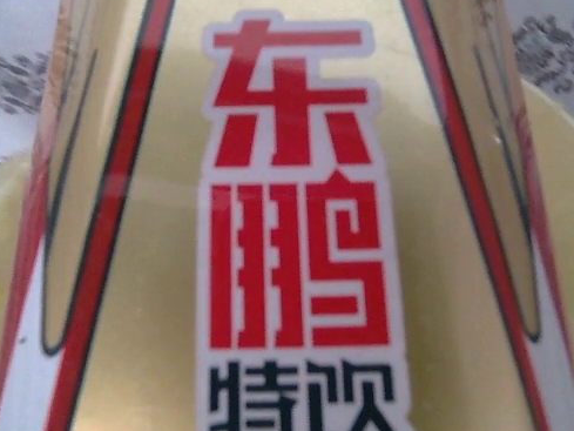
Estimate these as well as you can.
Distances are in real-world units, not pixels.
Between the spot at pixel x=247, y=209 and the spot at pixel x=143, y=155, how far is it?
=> roughly 1.5 cm
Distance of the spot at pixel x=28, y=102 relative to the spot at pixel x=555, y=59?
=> roughly 49.4 cm
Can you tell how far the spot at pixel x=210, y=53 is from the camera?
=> roughly 6.3 cm
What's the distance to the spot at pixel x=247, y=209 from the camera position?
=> roughly 5.7 cm
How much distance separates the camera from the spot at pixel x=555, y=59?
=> roughly 34.5 cm
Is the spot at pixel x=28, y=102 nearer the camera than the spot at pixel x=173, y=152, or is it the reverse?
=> the spot at pixel x=173, y=152
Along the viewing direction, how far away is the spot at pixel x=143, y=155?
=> roughly 5.9 cm
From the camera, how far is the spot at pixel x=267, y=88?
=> roughly 6.2 cm
